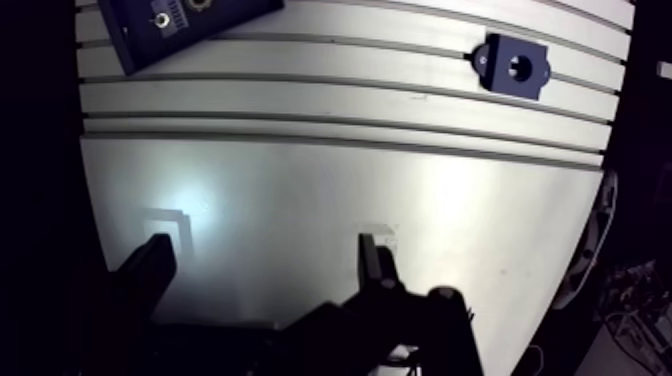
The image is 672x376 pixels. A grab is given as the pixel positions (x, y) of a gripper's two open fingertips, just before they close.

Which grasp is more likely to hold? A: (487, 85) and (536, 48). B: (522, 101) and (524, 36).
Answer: B

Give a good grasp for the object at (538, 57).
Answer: [[508, 99], [518, 33]]

